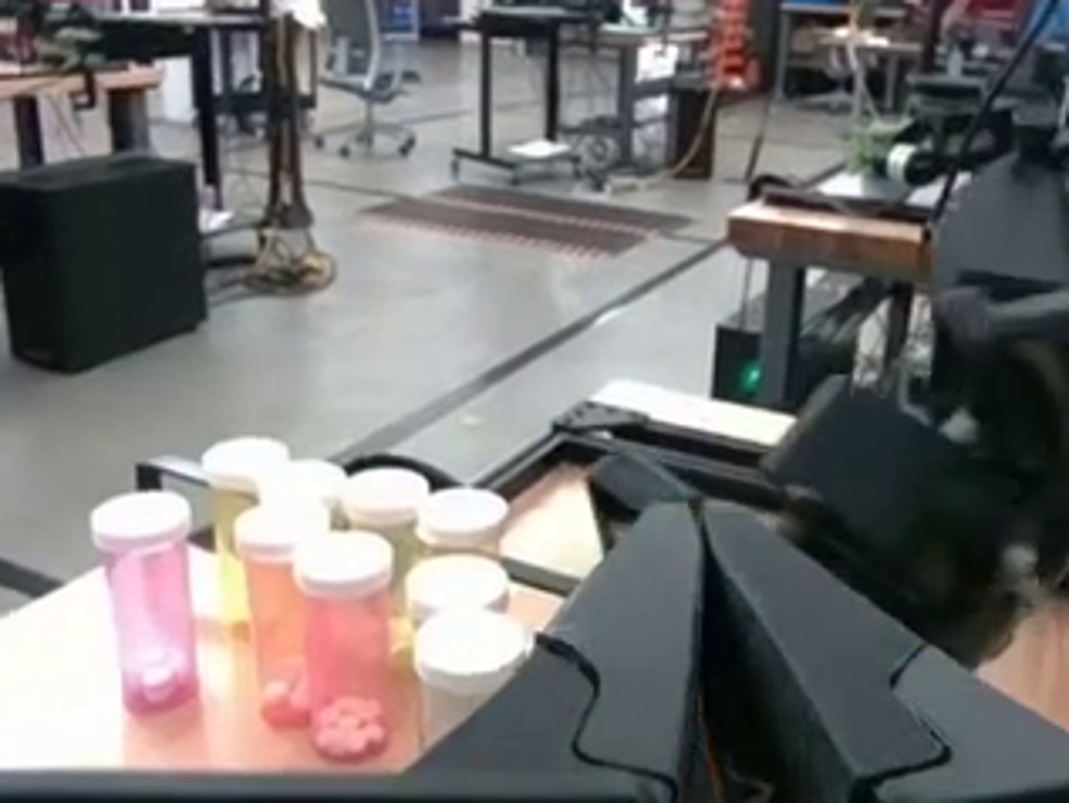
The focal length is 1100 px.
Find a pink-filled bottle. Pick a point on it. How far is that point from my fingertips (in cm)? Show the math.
Where the fingertips would meet: at (715, 560), depth ≈ 11.0 cm
Pink-filled bottle: at (139, 524), depth ≈ 31.2 cm
Ahead = object depth - fingertip depth = 31.2 - 11.0 = 20.2 cm
Right of the fingertips ≈ -14.6 cm
Down from the fingertips ≈ 2.5 cm
Distance = sqrt(ahead^2 + right^2 + down^2) = sqrt(20.2^2 + (-14.6)^2 + 2.5^2) = 25.0 cm
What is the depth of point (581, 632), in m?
0.076
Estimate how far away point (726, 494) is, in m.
0.802
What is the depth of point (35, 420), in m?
2.929
